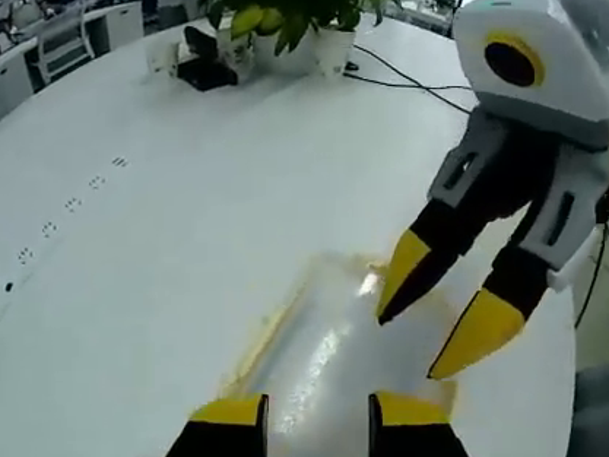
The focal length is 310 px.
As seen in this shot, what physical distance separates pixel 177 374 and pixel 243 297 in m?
0.08

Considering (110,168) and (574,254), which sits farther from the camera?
(110,168)

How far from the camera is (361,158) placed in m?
0.39

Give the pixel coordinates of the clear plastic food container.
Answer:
[332, 394]

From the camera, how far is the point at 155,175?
0.33m

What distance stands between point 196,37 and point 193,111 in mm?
275

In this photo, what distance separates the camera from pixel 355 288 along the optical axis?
10.32 inches

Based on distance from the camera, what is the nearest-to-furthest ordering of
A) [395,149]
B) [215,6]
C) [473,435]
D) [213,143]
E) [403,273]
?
1. [403,273]
2. [473,435]
3. [213,143]
4. [395,149]
5. [215,6]

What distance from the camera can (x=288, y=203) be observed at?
31.9 centimetres

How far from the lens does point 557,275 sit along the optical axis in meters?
0.09

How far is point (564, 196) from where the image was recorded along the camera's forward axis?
0.10 meters

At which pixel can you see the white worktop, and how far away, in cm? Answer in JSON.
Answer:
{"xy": [105, 270], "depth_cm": 24.4}

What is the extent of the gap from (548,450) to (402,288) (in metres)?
0.24

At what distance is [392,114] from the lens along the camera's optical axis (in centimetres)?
48.9

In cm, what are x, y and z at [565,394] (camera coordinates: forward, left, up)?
(19.4, -26.8, -16.5)

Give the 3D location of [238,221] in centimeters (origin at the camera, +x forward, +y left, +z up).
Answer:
(29.7, 6.4, 0.7)

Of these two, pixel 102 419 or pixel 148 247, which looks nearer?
pixel 102 419

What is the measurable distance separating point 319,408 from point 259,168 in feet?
0.86

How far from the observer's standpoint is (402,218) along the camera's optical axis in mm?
325
